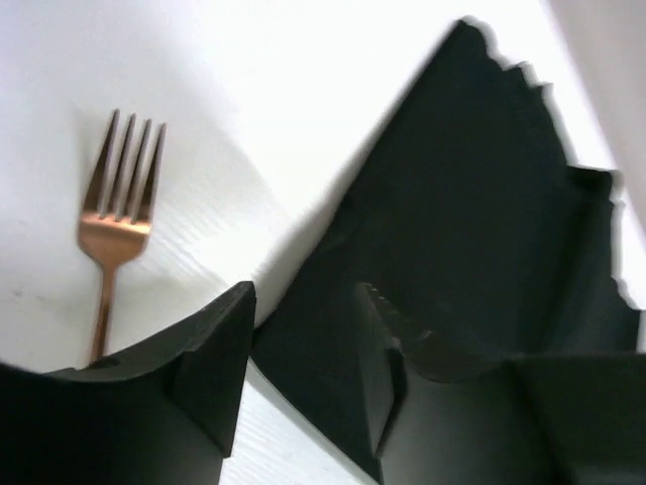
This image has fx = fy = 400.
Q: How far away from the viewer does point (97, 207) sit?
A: The distance from the camera to point (97, 207) comes out to 160 millimeters.
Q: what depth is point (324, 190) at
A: Measured from the camera, point (324, 190) is 234 millimeters away.
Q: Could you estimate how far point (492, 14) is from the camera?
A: The distance between the lens and point (492, 14) is 360 millimeters.
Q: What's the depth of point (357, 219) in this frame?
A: Relative to the camera, point (357, 219) sits at a depth of 237 millimeters.
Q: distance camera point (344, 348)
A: The camera is separated from point (344, 348) by 232 millimeters.
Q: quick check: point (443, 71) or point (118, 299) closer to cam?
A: For point (443, 71) versus point (118, 299), closer to the camera is point (118, 299).
